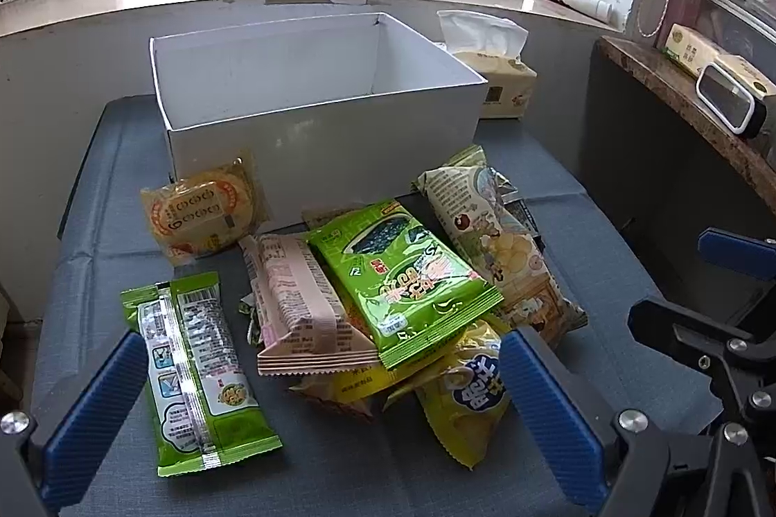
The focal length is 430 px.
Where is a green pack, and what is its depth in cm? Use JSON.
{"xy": [209, 423], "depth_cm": 23.1}
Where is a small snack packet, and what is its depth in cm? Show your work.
Position in the image: (201, 213)
Edge pixels: (151, 230), (260, 194)
Span in pixels = √((260 - 151)² + (230 - 194)²) = 115 px
Real span ≈ 8.8 cm
Depth = focal length · real span / span in pixels = 430 · 8.8 / 115 = 32.9 cm
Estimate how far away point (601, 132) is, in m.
0.81
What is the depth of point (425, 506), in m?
0.21
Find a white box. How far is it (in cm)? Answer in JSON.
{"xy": [340, 107], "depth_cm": 31.7}
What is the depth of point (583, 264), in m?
0.36
